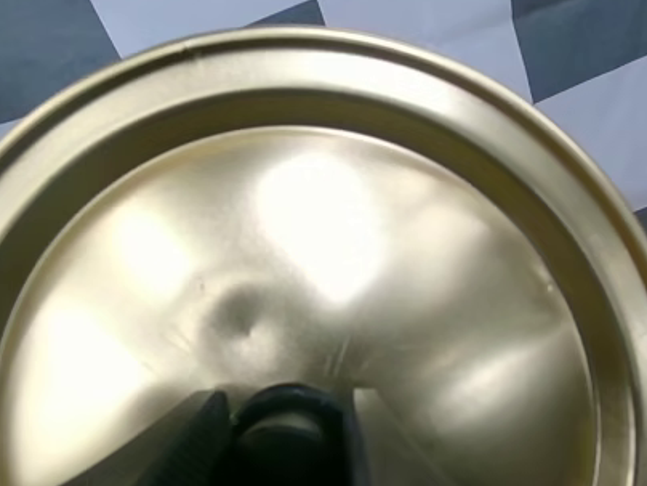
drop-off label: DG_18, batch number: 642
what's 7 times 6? 42
Compute the depth of the lid seen at <313, 243> in camera coordinates. 151mm
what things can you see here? a shiny gold-coloured round metal piece, a checkered surface under it, and part of a dark gripper.
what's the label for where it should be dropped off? DG_18
Ranking the spot at <641, 206> and the spot at <188, 292> by distance from the camera, which comes out farther? The spot at <641, 206>
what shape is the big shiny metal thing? round, with a raised rim
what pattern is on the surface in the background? light and dark checks
